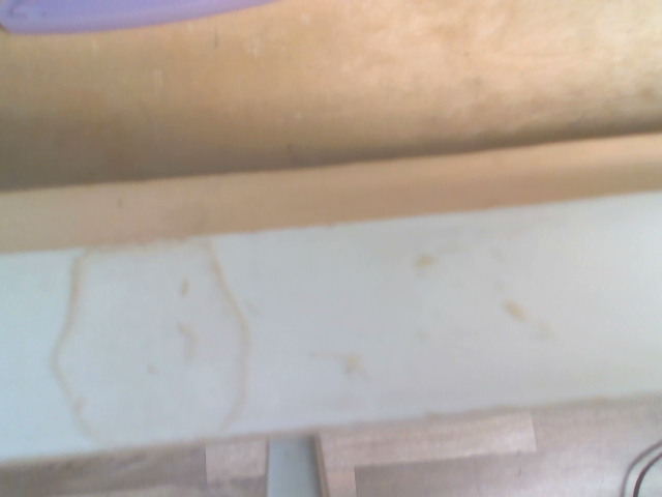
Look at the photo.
1. In this picture, how far from the camera is the spot at (386, 476) (inches)?
32.3 in
2. I want to know how far the spot at (363, 457) is from the camera. Give it in inches.
32.5 in
3. The spot at (348, 443) — depth (inches)?
32.7 in
4. What's the distance to the spot at (416, 439) from the camera position (inches)?
32.7 in
5. Give me the range from the camera to the spot at (488, 476). Give it in inches.
32.3 in
